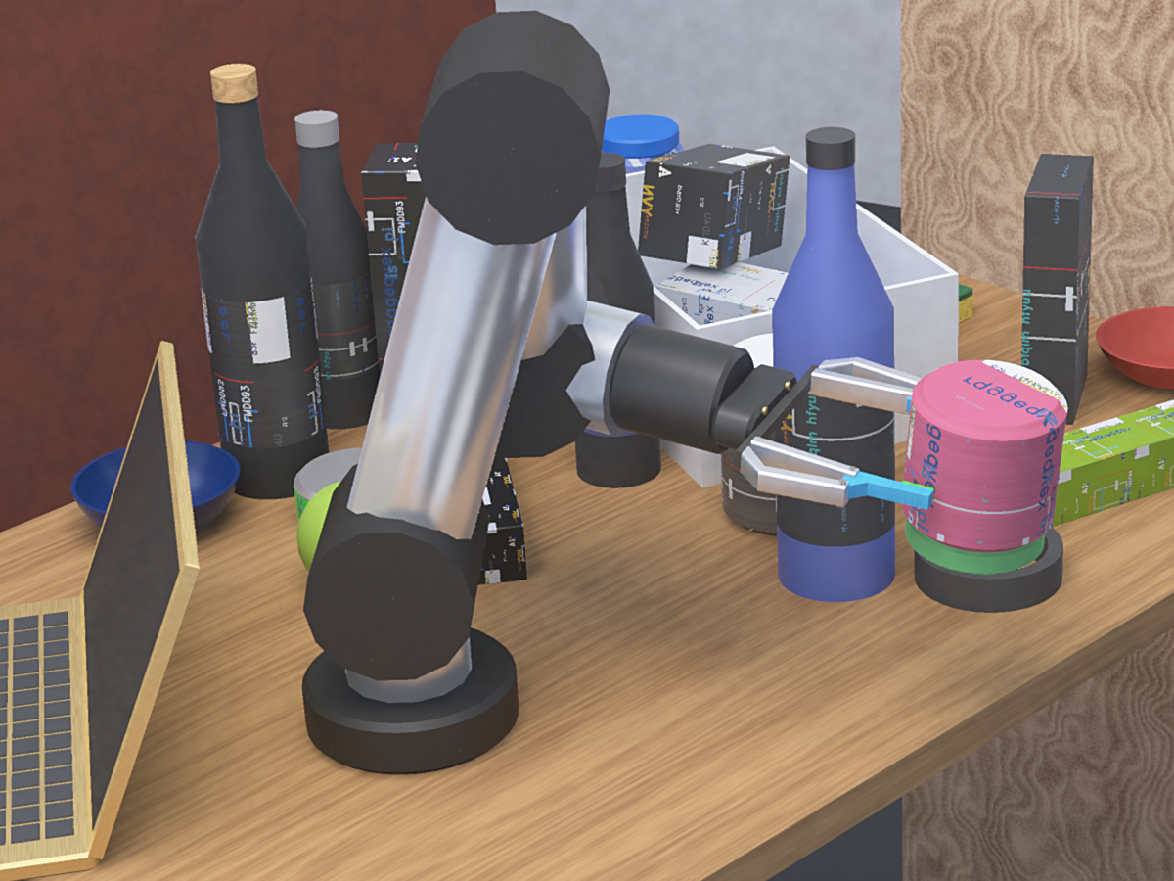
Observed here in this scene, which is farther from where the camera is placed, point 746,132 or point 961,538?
point 746,132

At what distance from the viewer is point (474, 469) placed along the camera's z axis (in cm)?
157.1

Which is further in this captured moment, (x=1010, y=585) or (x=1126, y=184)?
(x=1126, y=184)

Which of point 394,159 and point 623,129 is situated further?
point 623,129

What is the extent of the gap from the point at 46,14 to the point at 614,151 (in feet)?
1.579

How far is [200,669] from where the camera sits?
5.724ft

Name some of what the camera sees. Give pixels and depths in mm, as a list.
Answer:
- jar (983, 465): 1527 mm

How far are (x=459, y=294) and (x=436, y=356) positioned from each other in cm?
4.0

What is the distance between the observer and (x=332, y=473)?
1906 millimetres

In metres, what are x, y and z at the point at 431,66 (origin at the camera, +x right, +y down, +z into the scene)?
(-0.142, -0.343, 2.559)

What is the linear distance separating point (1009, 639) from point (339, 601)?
0.428 metres

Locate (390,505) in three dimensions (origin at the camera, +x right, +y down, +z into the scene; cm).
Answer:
(-11.1, 3.7, 157.4)

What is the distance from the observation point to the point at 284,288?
189.1 cm

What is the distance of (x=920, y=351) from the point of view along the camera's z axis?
1.960 meters

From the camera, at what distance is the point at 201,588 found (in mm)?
1840

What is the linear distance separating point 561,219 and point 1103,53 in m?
0.965

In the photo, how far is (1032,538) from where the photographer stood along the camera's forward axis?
1.561m

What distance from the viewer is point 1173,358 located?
2.078 m
